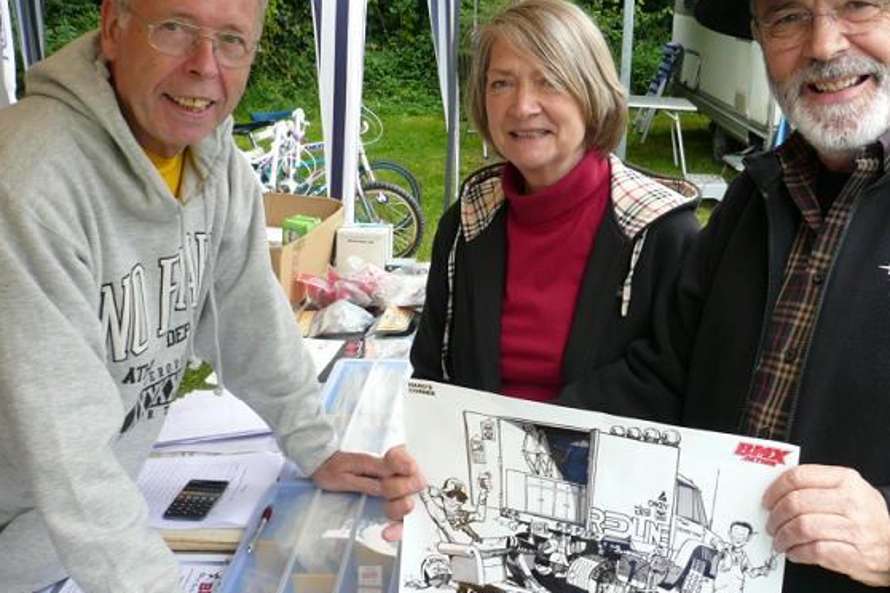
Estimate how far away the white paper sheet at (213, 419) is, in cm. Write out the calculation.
Endpoints: (156, 443), (270, 428)
True size: about 34.0 cm
Size in the image = sqrt((270 - 156)^2 + (443 - 428)^2) = 115 px
Focal length: about 800 px
Depth = focal length * true size / size in the image = 800 * 34.0 / 115 = 236.5 cm
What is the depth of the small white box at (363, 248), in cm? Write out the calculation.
Endpoints: (335, 245), (393, 245)
True size: about 29.8 cm
Size in the image = 393 - 335 = 58 px
Depth = focal length * true size / size in the image = 800 * 29.8 / 58 = 411.0 cm
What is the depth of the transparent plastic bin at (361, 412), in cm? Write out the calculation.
Endpoints: (374, 358), (373, 455)
True size: about 29.5 cm
Size in the image = sqrt((374 - 373)^2 + (455 - 358)^2) = 97 px
Depth = focal length * true size / size in the image = 800 * 29.5 / 97 = 243.3 cm
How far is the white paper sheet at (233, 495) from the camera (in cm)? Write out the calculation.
Endpoints: (138, 477), (281, 474)
True size: about 36.3 cm
Size in the image = sqrt((281 - 138)^2 + (477 - 474)^2) = 143 px
Depth = focal length * true size / size in the image = 800 * 36.3 / 143 = 203.1 cm
